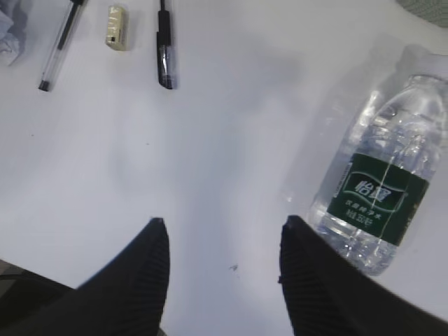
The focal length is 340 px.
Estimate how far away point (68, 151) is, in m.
0.316
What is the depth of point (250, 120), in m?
0.312
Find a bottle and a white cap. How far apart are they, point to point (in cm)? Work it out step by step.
Bottle: at (365, 218), depth ≈ 25.6 cm
White cap: at (432, 64), depth ≈ 26.7 cm
Difference in the image plane ≈ 13.0 cm
Depth difference = 26.7 - 25.6 = 1.1 cm
Straight-line distance = sqrt(difference in the image plane^2 + depth difference^2) = sqrt(13.0^2 + 1.1^2) = 13.0 cm
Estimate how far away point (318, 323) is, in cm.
7.8
